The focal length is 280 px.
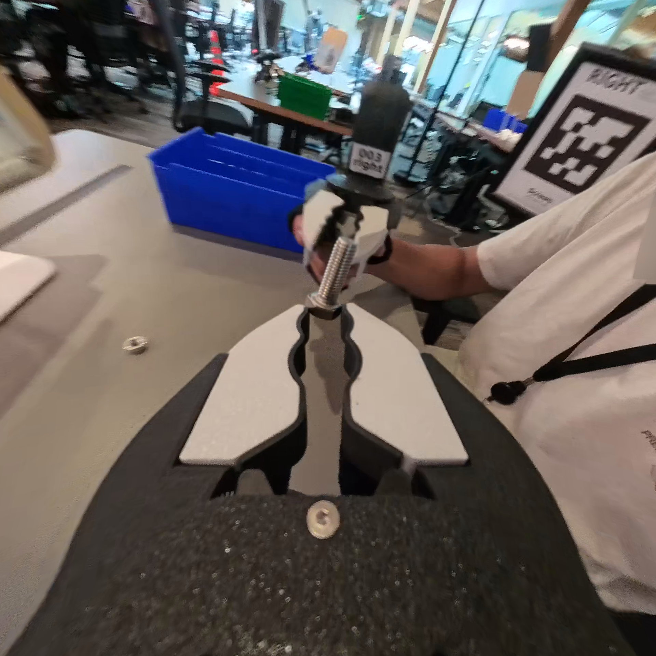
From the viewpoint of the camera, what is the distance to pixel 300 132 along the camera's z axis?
1.651m

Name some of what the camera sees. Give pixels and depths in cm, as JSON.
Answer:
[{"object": "silver threaded bolt", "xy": [335, 266], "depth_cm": 11.6}, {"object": "blue bin", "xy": [230, 191], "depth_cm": 42.2}, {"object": "grey table", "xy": [177, 284], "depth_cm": 37.8}, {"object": "loose silver nut", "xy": [135, 344], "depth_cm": 30.0}]

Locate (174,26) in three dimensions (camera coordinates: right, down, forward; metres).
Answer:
(-1.656, -3.259, 2.975)

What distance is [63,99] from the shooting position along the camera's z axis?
2386mm

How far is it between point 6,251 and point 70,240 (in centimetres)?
6.5

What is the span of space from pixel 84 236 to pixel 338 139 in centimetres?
177.4

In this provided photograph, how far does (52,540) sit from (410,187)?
408.8 centimetres

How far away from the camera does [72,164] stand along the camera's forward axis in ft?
1.717

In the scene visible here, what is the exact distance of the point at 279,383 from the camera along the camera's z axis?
0.083 m

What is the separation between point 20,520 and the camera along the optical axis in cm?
18.8

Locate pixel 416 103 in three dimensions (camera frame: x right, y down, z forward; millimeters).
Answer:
(1256, -3189, 3913)

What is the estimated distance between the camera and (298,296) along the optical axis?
16.69 inches

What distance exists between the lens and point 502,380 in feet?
1.369

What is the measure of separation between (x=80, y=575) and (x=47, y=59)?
13.776ft

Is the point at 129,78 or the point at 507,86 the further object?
the point at 129,78

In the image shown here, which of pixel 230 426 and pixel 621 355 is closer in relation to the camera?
pixel 230 426

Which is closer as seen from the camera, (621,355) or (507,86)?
(621,355)

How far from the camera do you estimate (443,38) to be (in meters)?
4.704
